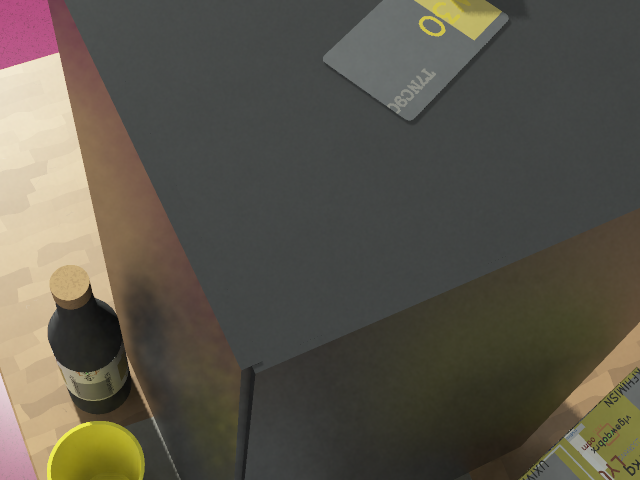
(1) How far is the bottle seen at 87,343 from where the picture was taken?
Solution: Roughly 32.1 inches
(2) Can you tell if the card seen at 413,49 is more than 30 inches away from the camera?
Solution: No
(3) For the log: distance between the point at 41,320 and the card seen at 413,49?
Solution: Roughly 24.5 inches
